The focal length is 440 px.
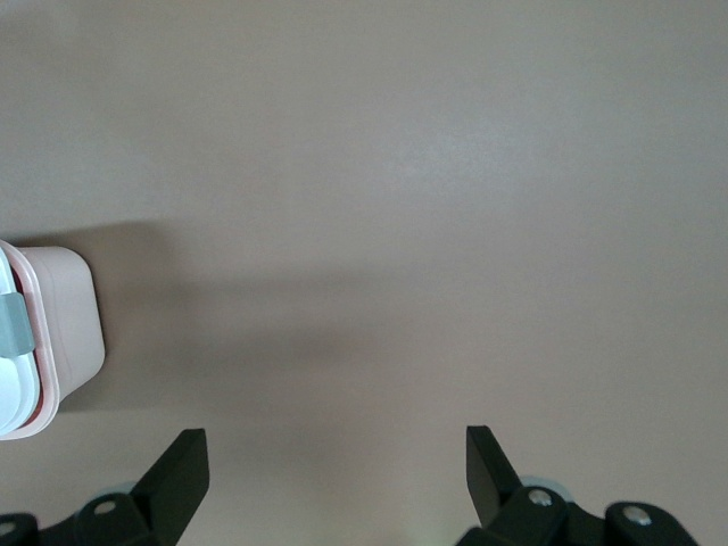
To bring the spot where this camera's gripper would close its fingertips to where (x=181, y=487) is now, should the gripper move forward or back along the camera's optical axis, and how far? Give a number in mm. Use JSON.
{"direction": "back", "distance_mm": 32}

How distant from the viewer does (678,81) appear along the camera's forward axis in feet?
1.782

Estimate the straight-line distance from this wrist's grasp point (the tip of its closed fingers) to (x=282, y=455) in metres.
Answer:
0.545

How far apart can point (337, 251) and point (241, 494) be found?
402mm

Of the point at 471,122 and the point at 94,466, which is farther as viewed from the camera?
the point at 94,466

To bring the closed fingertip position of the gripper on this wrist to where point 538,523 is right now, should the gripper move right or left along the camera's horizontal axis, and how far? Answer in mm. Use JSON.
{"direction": "right", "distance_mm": 49}

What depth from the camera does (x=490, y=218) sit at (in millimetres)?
583

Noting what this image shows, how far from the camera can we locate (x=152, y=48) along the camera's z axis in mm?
571

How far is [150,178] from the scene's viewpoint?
0.598 metres

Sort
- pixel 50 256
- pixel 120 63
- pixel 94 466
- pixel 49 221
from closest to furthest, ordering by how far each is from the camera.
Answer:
pixel 50 256 → pixel 120 63 → pixel 49 221 → pixel 94 466

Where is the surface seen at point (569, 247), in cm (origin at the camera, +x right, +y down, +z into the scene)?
(26.9, -3.6, 58.3)

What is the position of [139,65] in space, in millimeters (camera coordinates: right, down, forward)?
(-300, -276, 575)

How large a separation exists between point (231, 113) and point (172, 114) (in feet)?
0.265

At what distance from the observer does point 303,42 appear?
56.0cm

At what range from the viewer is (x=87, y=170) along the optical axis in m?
0.600

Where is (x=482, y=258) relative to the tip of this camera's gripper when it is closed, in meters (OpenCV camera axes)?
(0.167, -0.081, 0.428)

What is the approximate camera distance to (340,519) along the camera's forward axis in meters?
0.665

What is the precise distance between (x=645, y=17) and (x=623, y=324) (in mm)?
388

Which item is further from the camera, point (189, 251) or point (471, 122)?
point (189, 251)

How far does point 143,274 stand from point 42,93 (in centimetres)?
27.4

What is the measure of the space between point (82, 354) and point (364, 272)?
38.8 cm

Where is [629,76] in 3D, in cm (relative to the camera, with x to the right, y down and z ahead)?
(32.9, -24.8, 54.5)

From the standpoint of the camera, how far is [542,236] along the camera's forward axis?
58.3cm

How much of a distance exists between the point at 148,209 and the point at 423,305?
402mm

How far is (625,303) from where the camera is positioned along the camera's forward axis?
1.937ft

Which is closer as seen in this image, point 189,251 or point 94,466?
point 189,251

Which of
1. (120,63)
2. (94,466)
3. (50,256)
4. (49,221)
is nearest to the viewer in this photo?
(50,256)
